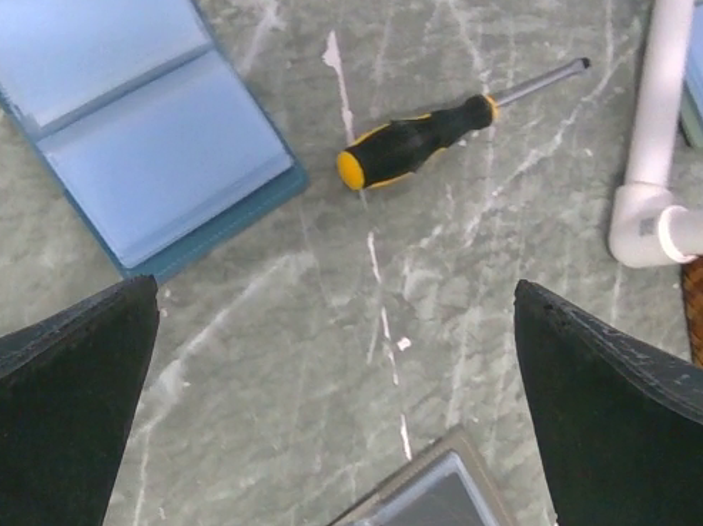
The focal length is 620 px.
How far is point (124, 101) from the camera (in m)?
0.287
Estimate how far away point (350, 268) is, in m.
0.327
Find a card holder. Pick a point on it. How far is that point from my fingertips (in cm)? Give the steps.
Where the fingertips would meet: pixel (333, 291), depth ≈ 14.9 cm
Card holder: pixel (81, 33), depth ≈ 28.2 cm
Ahead = object depth − fingertip depth = 28.2 − 14.9 = 13.3 cm
Right of the fingertips ≈ -12.2 cm
Down from the fingertips ≈ -10.3 cm
Straight-line distance = √(ahead² + right² + down²) = √(13.3² + (-12.2)² + (-10.3)²) = 20.8 cm
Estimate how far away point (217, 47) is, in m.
0.308
